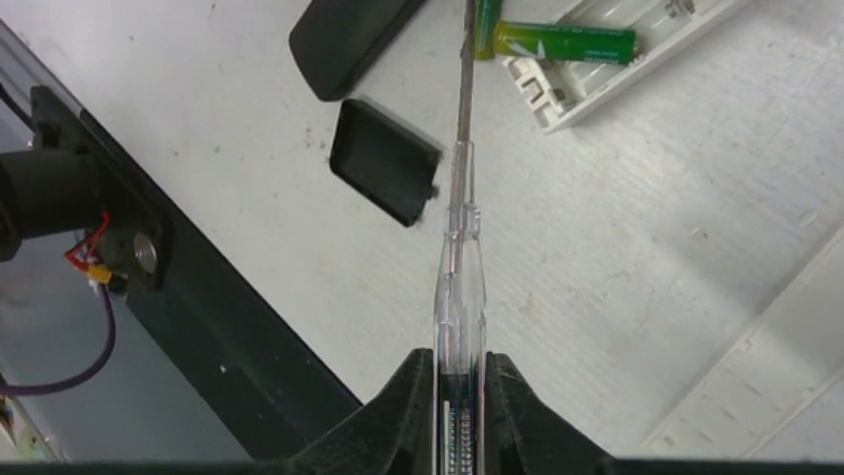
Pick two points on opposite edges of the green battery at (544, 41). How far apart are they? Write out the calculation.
Physical size ~ 4.5 cm
Edges: (494, 38), (633, 48)
Size in the image = sqrt((633 - 494)**2 + (48 - 38)**2) = 139 px
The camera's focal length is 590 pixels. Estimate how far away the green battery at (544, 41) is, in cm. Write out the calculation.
Depth = focal length * physical size / size in the image = 590 * 4.5 / 139 = 19.1 cm
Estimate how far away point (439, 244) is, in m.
0.266
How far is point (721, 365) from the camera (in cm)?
20.2
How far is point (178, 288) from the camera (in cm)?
42.8
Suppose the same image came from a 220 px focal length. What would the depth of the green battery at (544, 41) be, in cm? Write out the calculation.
Depth = focal length * physical size / size in the image = 220 * 4.5 / 139 = 7.1 cm
